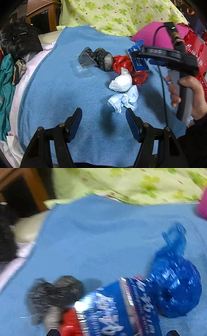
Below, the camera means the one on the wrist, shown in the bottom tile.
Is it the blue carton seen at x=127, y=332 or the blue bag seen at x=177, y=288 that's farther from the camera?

The blue bag

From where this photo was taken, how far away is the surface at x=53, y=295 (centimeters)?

Approx. 20.5 centimeters

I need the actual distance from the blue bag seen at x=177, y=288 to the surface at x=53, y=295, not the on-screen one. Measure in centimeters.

Approx. 16.6 centimeters

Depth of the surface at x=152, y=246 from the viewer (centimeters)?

Approx. 30.2 centimeters

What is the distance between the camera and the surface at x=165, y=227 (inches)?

Approx. 13.9 inches

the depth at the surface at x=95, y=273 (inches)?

Approx. 11.3 inches

